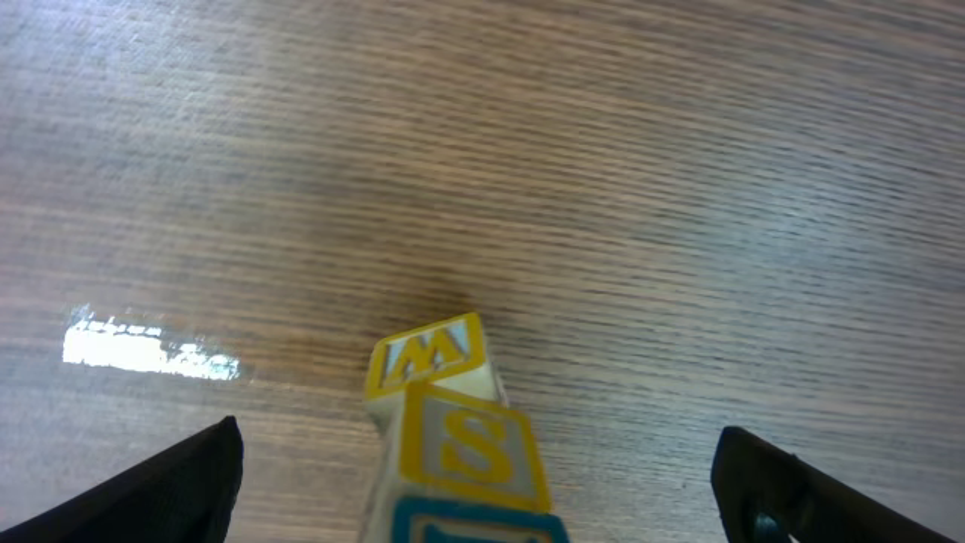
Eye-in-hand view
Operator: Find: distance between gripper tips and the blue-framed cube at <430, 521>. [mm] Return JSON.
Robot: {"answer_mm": 22}
